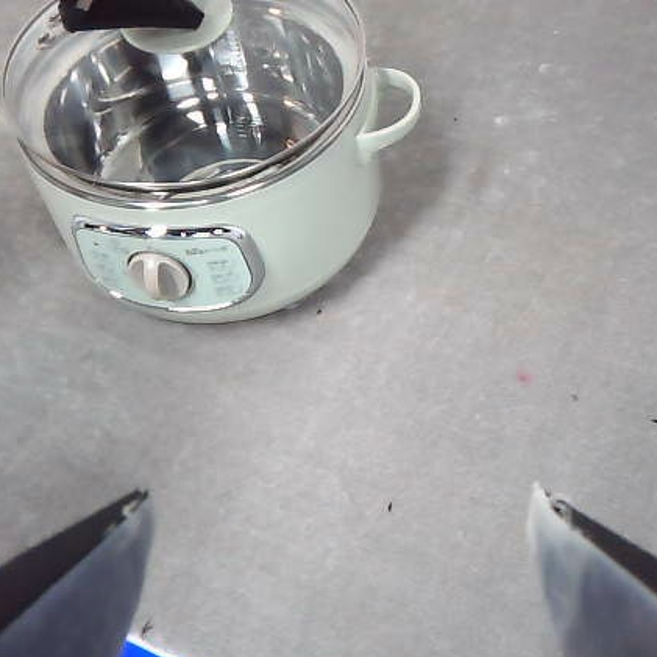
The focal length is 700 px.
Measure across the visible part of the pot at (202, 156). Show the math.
Real size ≈ 22.6 cm
Opposite edges: (25, 161), (378, 161)
Size in pixels = 378 − 25 = 353 px
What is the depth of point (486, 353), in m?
0.50
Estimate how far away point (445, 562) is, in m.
0.43
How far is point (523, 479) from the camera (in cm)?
45.0
